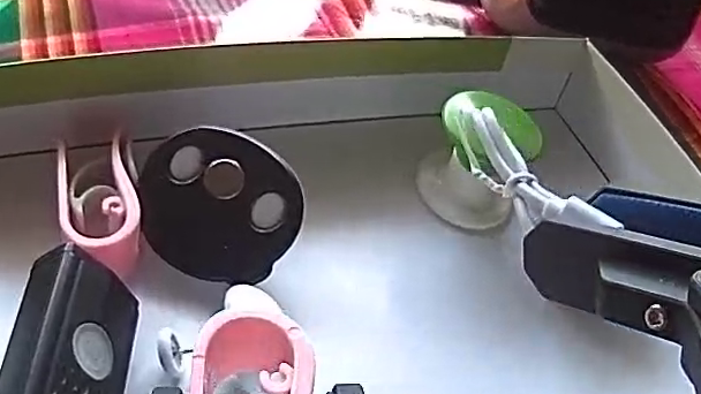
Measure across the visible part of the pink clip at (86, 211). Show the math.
Actual span: about 2.1 cm
Opposite edges: (58, 216), (138, 202)
Apparent span = sqrt((138 - 58)^2 + (216 - 202)^2) = 81 px
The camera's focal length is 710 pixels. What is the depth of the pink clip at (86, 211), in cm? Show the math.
Depth = focal length * actual span / apparent span = 710 * 2.1 / 81 = 18.4 cm
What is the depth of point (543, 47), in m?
0.238
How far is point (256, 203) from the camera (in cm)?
18.8
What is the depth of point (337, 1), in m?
0.300
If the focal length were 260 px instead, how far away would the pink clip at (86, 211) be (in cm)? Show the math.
Depth = focal length * actual span / apparent span = 260 * 2.1 / 81 = 6.7 cm
